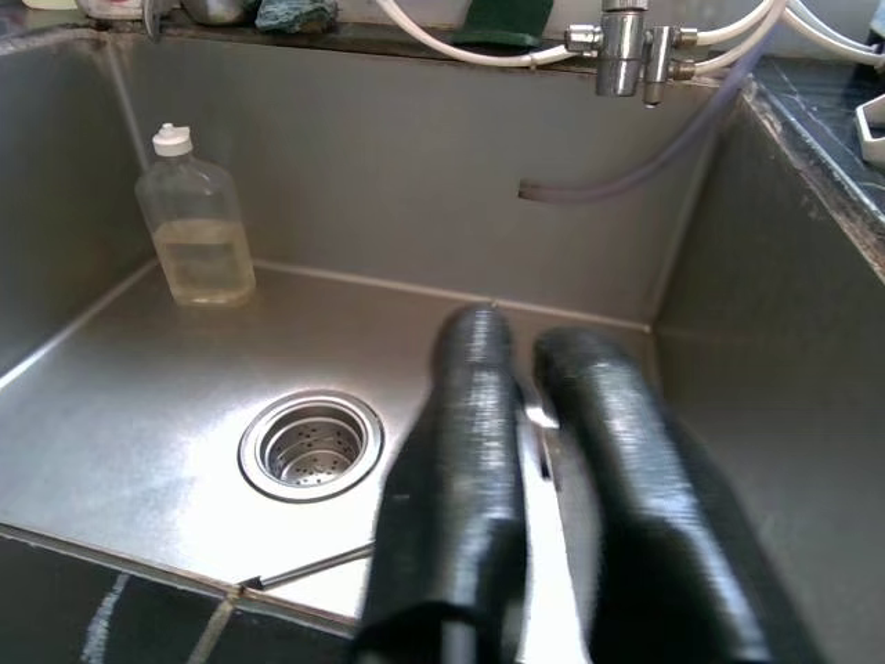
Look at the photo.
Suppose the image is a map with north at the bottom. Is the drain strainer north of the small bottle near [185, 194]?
yes

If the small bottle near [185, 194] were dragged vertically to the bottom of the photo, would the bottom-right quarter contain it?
no

